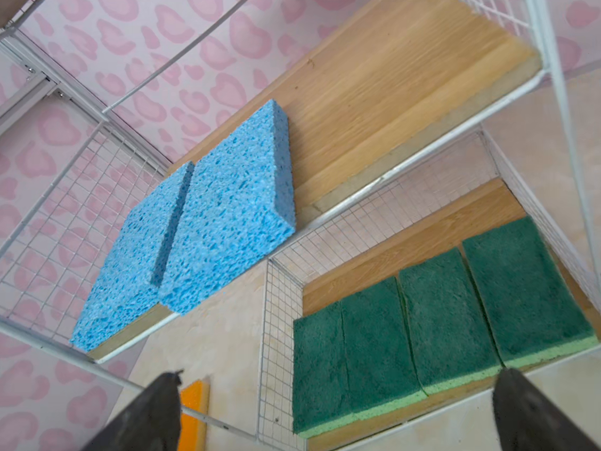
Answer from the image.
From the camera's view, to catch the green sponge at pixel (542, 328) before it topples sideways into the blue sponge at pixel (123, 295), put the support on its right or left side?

Left

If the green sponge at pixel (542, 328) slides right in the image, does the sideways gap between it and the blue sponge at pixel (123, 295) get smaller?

No

